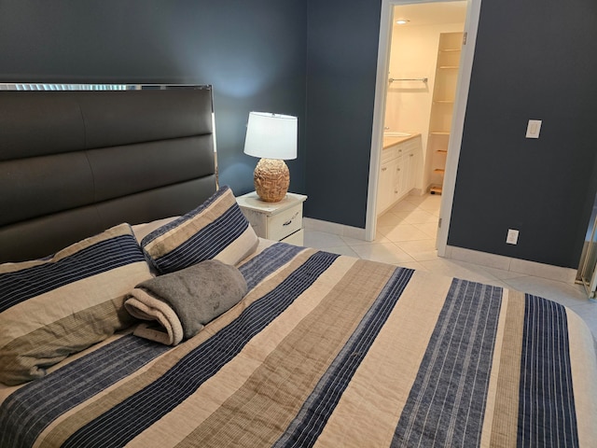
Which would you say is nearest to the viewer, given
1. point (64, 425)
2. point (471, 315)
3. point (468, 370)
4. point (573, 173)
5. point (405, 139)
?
point (64, 425)

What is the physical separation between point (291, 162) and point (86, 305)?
270 cm

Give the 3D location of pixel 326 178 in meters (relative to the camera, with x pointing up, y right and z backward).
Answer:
(0.45, 0.27, -4.08)

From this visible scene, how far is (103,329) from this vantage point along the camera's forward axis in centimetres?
147

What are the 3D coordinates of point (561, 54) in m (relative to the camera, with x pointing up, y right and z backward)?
(1.18, 1.83, -2.89)

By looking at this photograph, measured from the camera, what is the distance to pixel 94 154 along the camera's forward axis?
1905 millimetres

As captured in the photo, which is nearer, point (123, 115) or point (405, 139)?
point (123, 115)

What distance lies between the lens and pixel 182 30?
8.14 ft

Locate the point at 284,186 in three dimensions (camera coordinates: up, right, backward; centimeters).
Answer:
(27, -10, -295)

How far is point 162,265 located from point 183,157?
0.82 m

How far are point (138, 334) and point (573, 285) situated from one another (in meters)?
3.19

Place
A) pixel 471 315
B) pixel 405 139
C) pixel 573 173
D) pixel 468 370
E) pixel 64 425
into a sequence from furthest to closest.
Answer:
pixel 405 139
pixel 573 173
pixel 471 315
pixel 468 370
pixel 64 425

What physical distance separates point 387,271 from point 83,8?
1901mm

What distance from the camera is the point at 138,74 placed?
88.7 inches

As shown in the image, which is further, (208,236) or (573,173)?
(573,173)

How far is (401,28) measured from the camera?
5230mm

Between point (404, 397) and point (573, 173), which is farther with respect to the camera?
point (573, 173)

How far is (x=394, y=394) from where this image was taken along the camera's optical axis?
125 cm

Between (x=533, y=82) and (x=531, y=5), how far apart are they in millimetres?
521

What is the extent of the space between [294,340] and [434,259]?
2.47m

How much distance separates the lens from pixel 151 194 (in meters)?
2.23

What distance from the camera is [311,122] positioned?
3.99 metres

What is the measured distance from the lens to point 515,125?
3139mm
